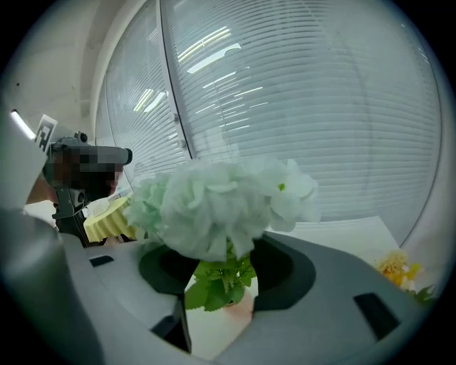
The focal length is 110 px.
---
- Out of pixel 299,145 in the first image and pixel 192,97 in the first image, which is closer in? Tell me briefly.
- The nearer one is pixel 299,145 in the first image.
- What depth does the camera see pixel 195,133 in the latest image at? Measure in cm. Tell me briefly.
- Pixel 195,133 in the latest image sits about 37.9 cm away.
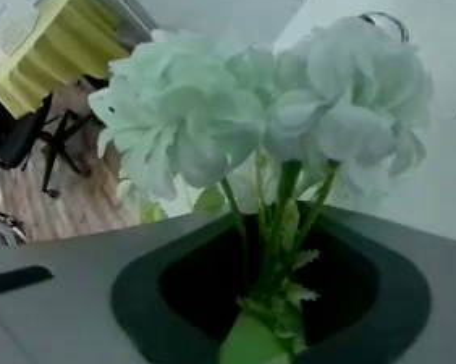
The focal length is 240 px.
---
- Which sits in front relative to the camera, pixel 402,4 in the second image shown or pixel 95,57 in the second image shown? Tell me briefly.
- Pixel 402,4 in the second image shown is closer to the camera.
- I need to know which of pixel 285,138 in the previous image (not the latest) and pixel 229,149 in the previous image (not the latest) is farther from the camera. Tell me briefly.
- Pixel 229,149 in the previous image (not the latest) is further.
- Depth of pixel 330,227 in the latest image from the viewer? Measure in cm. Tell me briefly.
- Close to 8.5 cm.
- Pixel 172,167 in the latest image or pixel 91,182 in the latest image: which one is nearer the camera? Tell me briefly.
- Pixel 172,167 in the latest image is closer to the camera.
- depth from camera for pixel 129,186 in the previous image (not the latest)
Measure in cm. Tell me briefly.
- About 101.2 cm from the camera.
